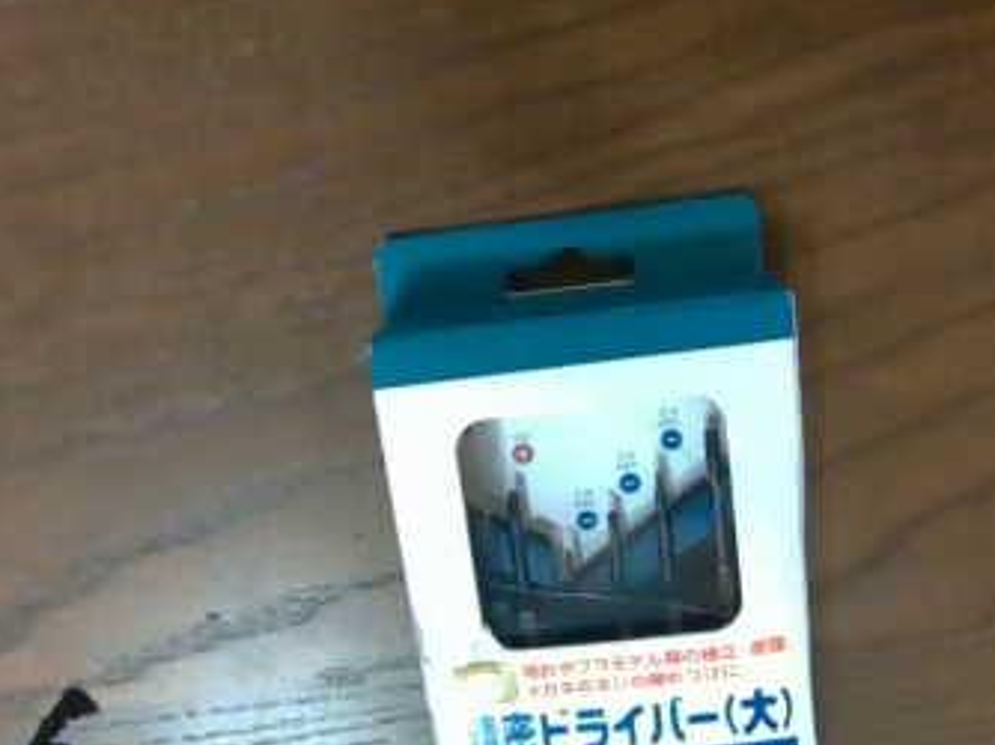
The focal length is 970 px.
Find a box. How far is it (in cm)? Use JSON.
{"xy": [585, 341], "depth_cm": 17.1}
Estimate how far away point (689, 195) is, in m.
0.186
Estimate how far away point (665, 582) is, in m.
0.188
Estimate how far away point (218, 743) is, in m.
0.215
